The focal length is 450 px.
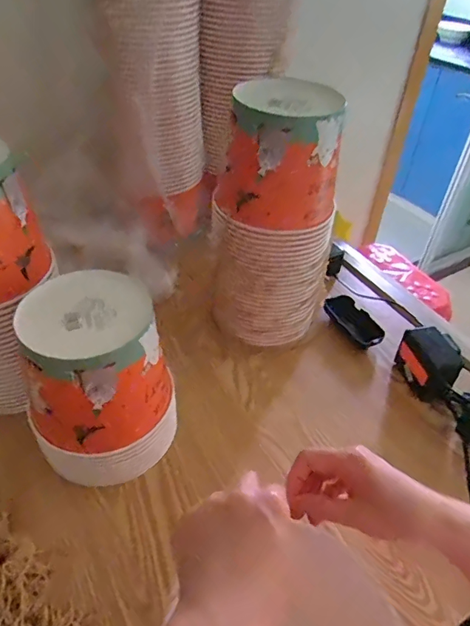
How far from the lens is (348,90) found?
56.31 inches

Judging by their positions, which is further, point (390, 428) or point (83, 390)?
point (390, 428)

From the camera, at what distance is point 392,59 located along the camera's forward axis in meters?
1.26

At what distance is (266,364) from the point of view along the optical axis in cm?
66.4

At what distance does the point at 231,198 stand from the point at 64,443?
0.33 meters

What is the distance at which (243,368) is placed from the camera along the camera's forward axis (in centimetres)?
65.7

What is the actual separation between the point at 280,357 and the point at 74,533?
13.97 inches

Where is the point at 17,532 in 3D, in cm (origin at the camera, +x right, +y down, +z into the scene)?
(-21.7, 22.0, 44.6)

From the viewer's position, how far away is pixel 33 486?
0.49 metres

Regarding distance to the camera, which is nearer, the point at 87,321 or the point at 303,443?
the point at 87,321

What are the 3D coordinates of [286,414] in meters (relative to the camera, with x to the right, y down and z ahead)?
(0.072, 0.141, 0.620)

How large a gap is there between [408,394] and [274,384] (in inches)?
7.38

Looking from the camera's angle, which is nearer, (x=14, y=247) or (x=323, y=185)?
(x=14, y=247)

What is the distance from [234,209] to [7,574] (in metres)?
0.44

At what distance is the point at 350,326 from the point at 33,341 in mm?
469

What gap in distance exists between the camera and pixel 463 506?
35.9cm

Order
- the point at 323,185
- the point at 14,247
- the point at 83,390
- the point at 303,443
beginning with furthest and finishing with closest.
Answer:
the point at 303,443 > the point at 323,185 > the point at 14,247 > the point at 83,390

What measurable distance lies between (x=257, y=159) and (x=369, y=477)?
342 mm

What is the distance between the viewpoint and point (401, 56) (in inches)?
48.69

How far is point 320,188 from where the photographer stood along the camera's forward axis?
1.745ft

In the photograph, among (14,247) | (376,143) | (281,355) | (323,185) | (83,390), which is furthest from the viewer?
(376,143)

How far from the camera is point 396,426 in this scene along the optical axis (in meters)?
0.60

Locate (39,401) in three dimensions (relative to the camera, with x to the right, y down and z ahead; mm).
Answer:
(-189, 86, 432)
